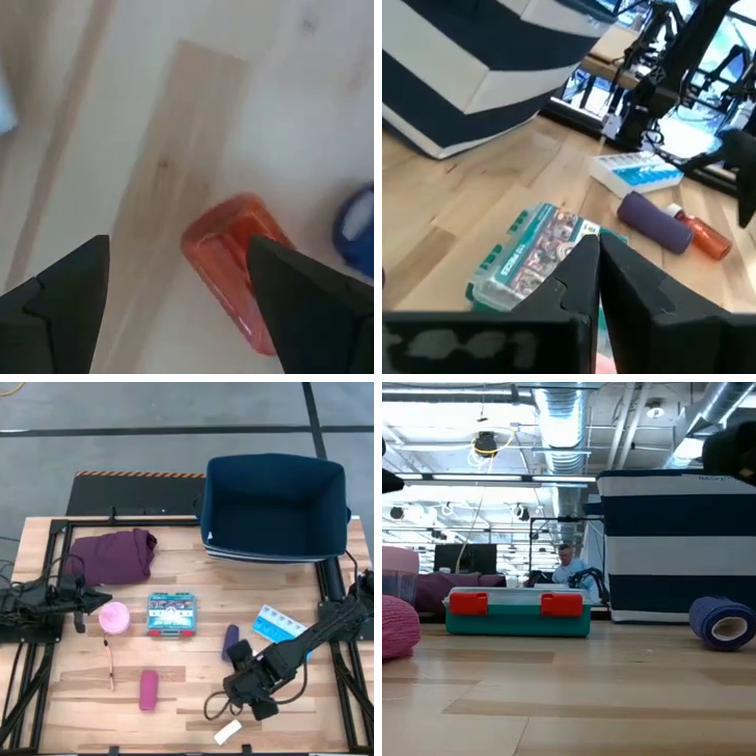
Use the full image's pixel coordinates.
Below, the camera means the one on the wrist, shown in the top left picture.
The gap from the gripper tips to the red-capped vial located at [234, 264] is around 2 in.
